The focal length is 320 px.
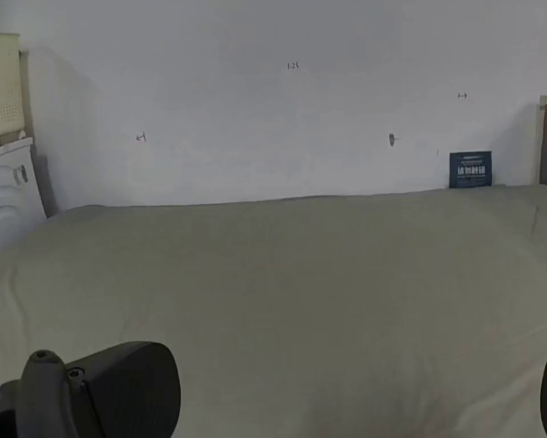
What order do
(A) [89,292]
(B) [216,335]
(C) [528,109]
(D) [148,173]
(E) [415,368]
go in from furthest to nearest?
(D) [148,173] > (C) [528,109] > (A) [89,292] > (B) [216,335] > (E) [415,368]

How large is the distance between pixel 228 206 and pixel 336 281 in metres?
0.64

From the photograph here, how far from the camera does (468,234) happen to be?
2.225ft

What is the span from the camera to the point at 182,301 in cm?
62.7

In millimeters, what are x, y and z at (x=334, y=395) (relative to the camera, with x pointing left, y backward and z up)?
(-66, -380, -230)

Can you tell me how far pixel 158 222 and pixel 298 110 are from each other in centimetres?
61.6

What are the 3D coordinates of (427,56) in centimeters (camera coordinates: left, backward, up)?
(-50.8, -93.5, 56.7)

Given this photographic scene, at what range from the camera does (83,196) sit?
4.670 feet

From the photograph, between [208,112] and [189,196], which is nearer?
[208,112]

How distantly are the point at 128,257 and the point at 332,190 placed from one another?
729mm

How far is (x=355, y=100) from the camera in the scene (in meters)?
1.04

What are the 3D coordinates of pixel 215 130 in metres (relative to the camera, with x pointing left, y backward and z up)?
(0.226, -1.182, 0.321)

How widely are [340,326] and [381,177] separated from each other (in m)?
0.77

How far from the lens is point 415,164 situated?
1086 millimetres

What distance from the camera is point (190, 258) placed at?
2.622 ft

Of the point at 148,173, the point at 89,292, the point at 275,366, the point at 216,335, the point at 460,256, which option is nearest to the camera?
the point at 275,366

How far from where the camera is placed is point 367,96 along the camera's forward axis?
1034 mm

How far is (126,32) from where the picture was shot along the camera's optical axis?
1107mm

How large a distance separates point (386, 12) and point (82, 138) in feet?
4.45

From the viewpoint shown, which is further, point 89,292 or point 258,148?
point 258,148

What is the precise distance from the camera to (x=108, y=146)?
130.0cm

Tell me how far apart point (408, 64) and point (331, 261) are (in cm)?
75.3

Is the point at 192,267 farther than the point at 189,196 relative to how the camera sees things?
No
